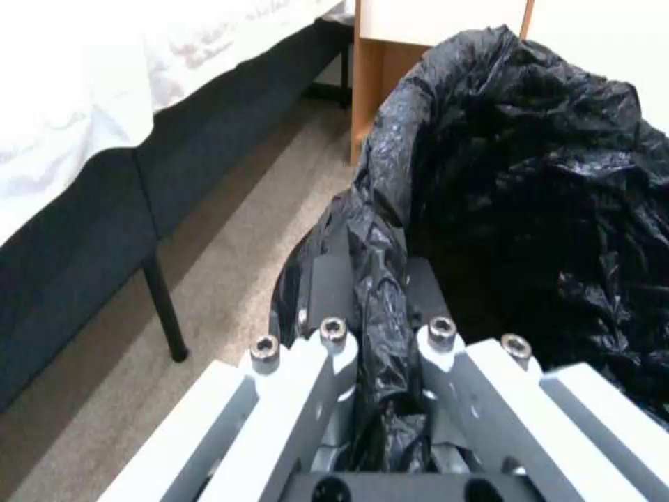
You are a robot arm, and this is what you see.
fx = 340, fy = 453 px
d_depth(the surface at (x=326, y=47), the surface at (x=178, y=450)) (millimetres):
902
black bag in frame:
1.
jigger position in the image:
Not in view.
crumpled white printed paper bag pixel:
No crumpled white printed paper bag in this image.
